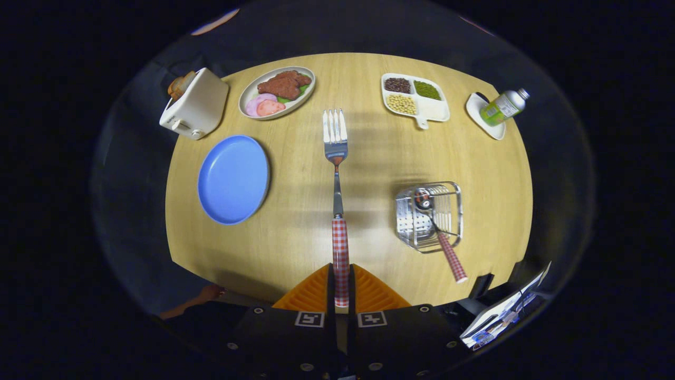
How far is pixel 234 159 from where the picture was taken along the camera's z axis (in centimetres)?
31.9

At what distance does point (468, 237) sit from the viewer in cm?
28.1

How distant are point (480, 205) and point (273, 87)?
0.562 meters

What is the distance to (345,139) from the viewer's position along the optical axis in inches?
6.28

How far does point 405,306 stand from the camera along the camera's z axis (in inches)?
2.77

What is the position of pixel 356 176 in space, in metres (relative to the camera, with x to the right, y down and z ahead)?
(0.026, -0.042, 0.306)

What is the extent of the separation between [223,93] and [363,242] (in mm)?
592

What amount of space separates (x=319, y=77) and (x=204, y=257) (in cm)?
61.4

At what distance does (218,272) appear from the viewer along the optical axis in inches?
12.57

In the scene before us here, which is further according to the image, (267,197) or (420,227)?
(267,197)

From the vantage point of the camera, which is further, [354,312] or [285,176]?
[285,176]

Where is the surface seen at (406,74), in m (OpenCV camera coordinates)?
(0.167, -0.365, 0.315)

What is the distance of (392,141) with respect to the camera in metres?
0.304

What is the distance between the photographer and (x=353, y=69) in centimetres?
32.8

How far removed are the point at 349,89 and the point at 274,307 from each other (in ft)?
1.413

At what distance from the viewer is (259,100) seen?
0.321m

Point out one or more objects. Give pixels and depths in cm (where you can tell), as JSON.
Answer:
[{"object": "toaster", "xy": [196, 103]}, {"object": "fork", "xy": [336, 158], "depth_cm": 16.2}, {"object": "divided tray", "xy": [415, 97], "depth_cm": 29.7}, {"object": "table", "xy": [369, 158], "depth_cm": 30.6}, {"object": "bottle", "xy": [503, 106]}, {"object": "wire cutlery holder", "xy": [430, 215]}]
